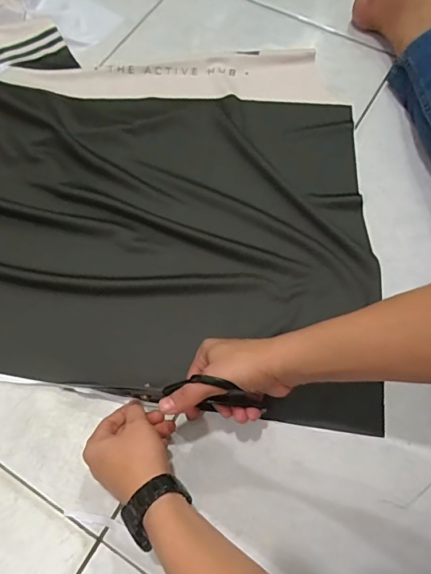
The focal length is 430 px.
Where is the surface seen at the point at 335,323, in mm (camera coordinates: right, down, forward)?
(103, 32, 378)

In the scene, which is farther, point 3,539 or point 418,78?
point 418,78

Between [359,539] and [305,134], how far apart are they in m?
0.521

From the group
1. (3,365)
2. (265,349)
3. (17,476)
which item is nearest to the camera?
(265,349)

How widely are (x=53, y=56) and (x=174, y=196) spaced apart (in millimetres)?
343

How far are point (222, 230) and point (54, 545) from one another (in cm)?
40.5

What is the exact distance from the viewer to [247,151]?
0.603 metres

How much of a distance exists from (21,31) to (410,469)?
32.66 inches

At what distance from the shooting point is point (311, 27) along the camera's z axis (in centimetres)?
73.6

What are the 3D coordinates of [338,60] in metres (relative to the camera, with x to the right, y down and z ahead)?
(0.192, -0.357, 0.709)

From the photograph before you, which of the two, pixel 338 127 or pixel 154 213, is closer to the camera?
pixel 154 213

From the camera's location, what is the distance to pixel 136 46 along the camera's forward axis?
2.303 ft

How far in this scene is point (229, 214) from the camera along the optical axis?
1.873ft

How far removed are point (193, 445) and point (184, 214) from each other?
0.289 m

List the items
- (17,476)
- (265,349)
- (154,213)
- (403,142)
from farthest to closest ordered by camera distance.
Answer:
(403,142), (154,213), (17,476), (265,349)

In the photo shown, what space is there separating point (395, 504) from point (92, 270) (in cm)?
42.7

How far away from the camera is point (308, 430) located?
1.540 feet

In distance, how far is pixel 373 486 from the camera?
45.3cm

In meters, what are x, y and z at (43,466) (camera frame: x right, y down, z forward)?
(-0.185, 0.194, 0.442)

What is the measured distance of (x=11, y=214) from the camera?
1.835 feet

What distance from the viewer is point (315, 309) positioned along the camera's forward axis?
523mm

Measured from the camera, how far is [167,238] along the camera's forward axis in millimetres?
550
